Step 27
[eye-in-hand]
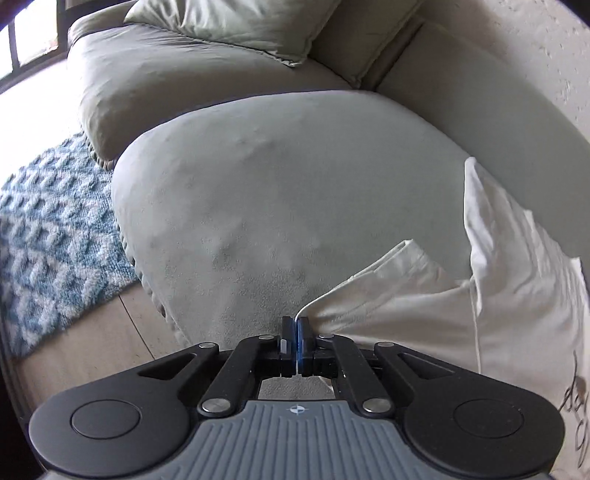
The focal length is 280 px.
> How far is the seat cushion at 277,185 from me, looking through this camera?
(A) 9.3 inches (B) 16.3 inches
A
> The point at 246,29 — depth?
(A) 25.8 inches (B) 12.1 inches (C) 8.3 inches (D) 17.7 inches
D
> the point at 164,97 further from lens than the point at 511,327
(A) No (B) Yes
B
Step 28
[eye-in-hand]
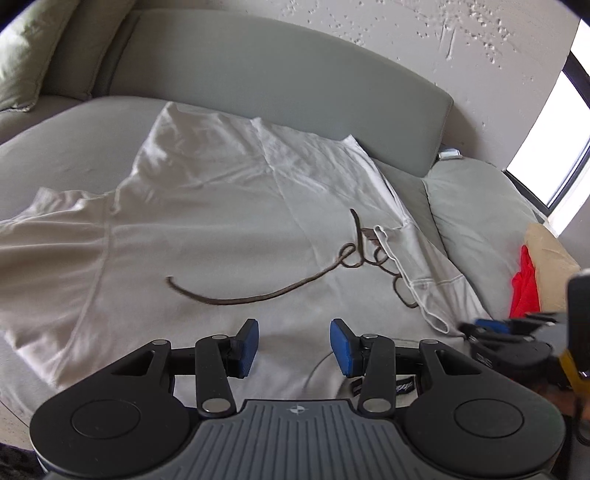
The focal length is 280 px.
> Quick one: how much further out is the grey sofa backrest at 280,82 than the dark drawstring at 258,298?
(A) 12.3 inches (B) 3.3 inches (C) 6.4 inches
A
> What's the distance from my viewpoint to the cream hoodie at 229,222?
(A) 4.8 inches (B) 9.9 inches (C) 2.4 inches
B
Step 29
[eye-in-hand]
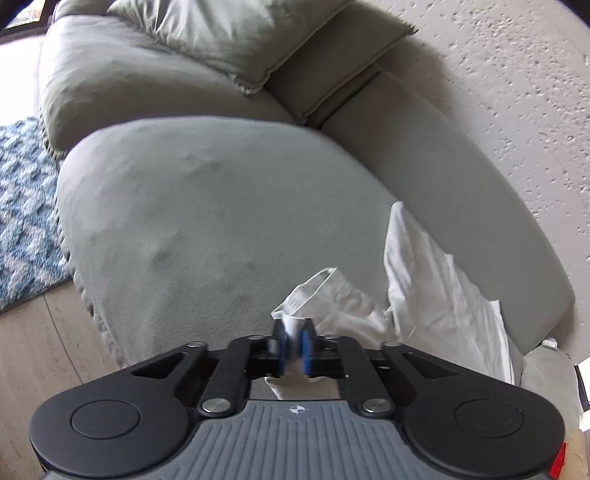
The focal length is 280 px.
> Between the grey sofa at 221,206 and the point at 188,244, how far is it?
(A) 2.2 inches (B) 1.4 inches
A
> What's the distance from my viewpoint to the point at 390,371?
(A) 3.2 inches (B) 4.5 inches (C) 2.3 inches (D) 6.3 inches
A
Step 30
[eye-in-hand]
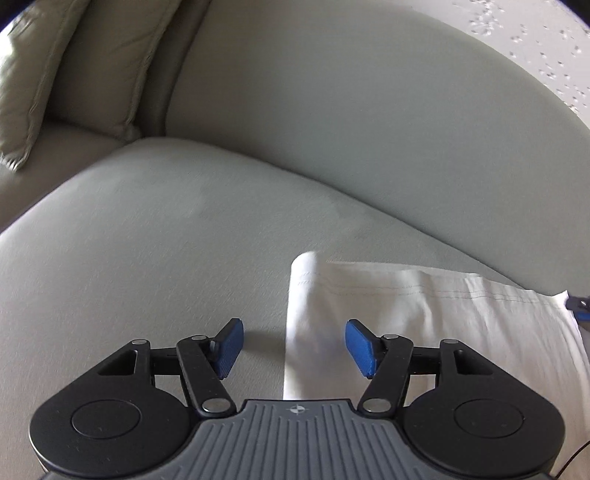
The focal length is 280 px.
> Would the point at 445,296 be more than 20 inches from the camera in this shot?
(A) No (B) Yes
A
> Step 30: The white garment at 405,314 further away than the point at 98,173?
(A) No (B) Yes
A
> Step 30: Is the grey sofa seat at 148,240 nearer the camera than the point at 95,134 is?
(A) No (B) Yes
B
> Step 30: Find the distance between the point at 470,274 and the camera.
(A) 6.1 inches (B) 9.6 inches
B
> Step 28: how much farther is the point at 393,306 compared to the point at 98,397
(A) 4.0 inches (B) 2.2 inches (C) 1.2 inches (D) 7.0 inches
D
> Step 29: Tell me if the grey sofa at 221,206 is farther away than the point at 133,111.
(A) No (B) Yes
A
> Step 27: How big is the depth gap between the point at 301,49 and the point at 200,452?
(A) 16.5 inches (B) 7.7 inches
A
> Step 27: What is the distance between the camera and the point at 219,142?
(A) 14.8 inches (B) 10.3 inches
B
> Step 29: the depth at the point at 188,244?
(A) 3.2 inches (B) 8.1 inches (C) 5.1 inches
B
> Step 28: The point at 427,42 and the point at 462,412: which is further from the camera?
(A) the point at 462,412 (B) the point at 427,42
B
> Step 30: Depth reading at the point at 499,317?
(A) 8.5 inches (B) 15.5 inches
A
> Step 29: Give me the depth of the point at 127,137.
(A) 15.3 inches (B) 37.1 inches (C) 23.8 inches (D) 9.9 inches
D
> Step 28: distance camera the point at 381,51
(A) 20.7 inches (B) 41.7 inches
A
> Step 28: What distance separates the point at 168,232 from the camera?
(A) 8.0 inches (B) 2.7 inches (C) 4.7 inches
A
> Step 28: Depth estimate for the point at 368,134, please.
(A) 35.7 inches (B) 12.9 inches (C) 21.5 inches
C
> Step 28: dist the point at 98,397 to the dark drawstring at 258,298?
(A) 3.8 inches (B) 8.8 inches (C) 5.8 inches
C
